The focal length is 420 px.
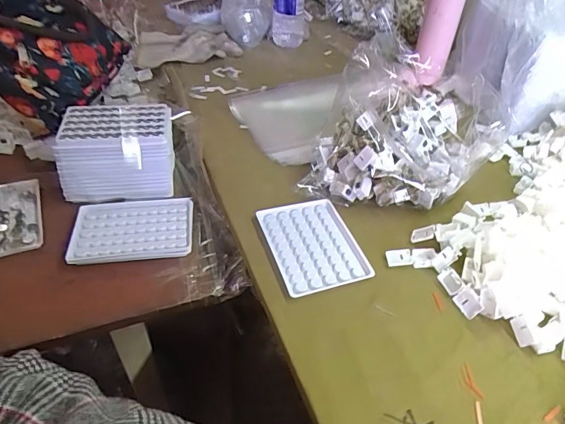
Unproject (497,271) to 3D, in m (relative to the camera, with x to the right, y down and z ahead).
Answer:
(0.211, 0.058, 0.384)

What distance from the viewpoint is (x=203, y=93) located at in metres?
0.714

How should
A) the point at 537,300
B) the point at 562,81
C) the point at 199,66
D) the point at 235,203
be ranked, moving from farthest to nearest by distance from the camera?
the point at 199,66 > the point at 562,81 > the point at 235,203 > the point at 537,300

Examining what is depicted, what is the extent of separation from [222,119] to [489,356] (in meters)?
0.505

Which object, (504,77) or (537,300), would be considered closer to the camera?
(537,300)

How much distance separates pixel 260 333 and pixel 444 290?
789 millimetres

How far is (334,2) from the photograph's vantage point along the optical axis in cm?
97.7

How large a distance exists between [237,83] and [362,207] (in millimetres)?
364

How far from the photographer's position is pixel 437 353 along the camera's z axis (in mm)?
363

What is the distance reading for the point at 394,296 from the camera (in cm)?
41.4

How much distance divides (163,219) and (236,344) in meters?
0.691

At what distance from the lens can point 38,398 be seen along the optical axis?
31.5 cm

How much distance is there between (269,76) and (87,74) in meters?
0.332

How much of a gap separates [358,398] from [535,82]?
54.3 cm

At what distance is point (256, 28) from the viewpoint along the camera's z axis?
2.879ft

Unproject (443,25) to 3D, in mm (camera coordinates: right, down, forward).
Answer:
(292, -333, 729)

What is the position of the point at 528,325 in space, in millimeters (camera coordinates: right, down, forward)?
(235, 108, 370)

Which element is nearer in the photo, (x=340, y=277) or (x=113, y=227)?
(x=340, y=277)

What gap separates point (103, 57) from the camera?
0.723 m

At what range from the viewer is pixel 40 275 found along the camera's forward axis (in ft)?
1.569

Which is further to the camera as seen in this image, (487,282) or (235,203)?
(235,203)

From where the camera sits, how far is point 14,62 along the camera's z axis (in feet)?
1.993

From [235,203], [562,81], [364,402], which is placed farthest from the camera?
[562,81]
